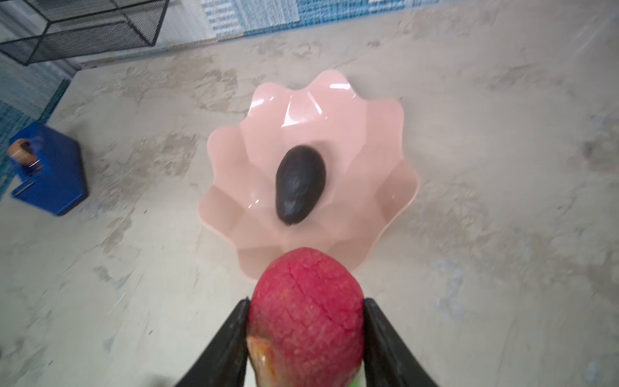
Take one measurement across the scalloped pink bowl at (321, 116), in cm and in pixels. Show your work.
Real span ≈ 24.4 cm
Edges: (200, 199), (403, 156)
Span in the image = √((403 - 200)² + (199 - 156)²) = 208 px
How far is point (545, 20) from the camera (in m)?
0.335
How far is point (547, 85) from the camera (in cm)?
29.5
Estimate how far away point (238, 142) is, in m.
0.315
